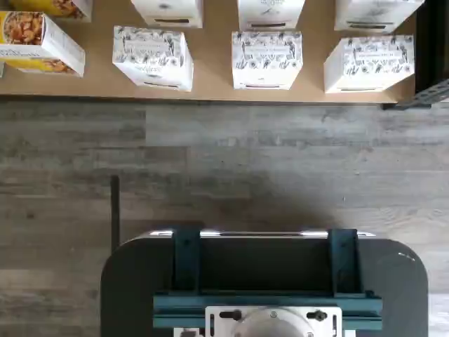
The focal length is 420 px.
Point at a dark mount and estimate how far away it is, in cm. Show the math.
Location: (263, 281)
Edge pixels: (101, 279), (427, 279)
Span in pixels = 427 - 101 = 326 px
Actual span ≈ 49.5 cm
Distance = focal length * actual span / span in pixels = 420 * 49.5 / 326 = 63.8 cm
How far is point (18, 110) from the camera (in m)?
1.01
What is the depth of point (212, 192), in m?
0.99
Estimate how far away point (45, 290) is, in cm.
100.2
